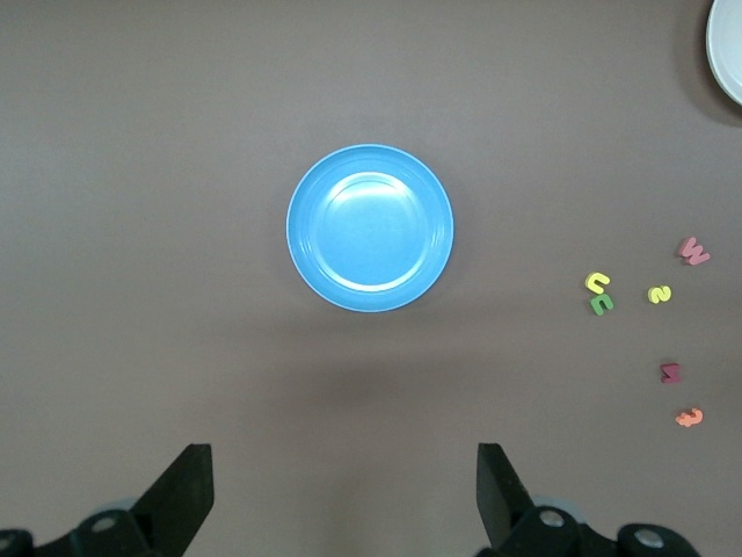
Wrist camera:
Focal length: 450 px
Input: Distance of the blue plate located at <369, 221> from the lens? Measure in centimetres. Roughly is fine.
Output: 55 centimetres.
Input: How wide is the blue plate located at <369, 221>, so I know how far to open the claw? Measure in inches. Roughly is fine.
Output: 8 inches.
